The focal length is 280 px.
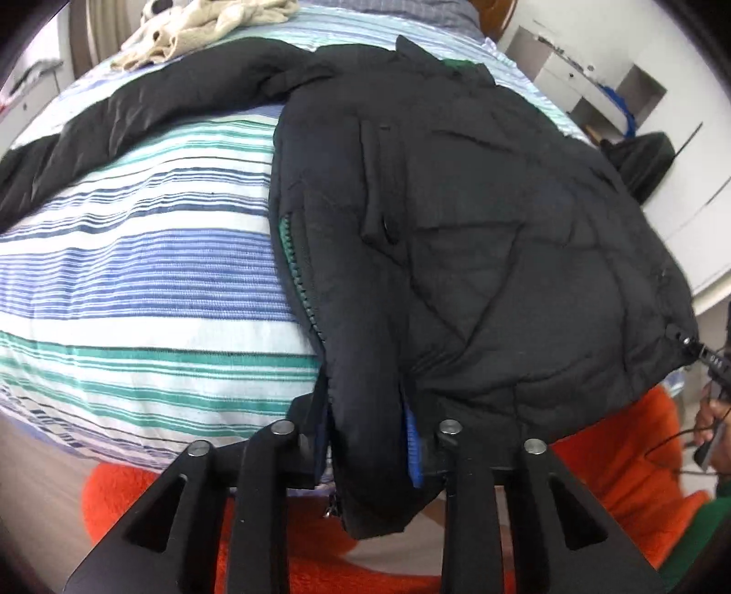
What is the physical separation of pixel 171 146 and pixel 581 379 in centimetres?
33.0

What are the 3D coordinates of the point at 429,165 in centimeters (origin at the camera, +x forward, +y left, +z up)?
(17.8, -4.6, 9.5)

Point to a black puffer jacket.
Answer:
[480,228]

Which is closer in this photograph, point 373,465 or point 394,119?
point 373,465

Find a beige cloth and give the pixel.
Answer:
[205,23]

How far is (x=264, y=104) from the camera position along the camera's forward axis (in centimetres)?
20.9

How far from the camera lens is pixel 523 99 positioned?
41.4 centimetres

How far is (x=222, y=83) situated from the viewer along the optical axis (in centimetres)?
16.9

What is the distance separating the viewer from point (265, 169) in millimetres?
158

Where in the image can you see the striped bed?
[136, 283]

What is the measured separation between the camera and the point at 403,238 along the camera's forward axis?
14.0 centimetres

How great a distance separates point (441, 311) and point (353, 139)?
125 mm

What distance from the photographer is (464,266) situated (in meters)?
0.14

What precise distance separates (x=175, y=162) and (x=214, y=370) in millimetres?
150

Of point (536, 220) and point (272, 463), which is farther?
point (536, 220)

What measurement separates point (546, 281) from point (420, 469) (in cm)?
15.1

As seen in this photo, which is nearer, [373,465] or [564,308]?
[373,465]

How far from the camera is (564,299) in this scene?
15.3cm

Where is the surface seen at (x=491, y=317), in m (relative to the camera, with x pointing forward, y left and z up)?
(0.135, -0.065, -0.008)

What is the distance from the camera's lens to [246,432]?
10.4 centimetres
